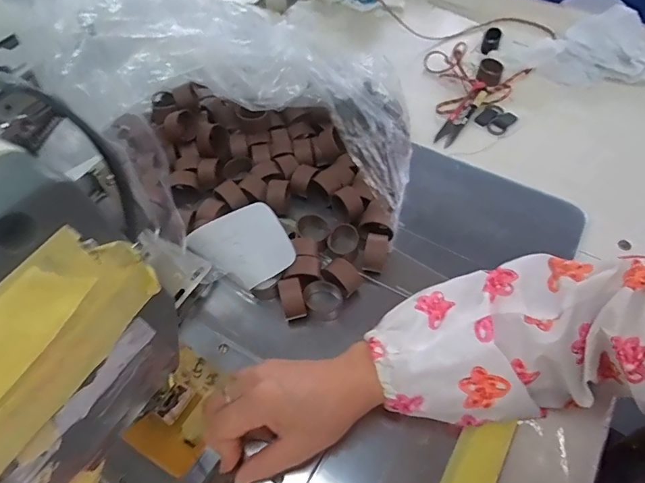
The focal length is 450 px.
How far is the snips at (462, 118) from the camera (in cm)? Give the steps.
Endpoints: (482, 82), (434, 143)
True size ≈ 9.2 cm
Apparent size = √((482 - 434)² + (143 - 82)²) = 78 px
Depth = focal length × true size / apparent size = 450 × 9.2 / 78 = 53.1 cm
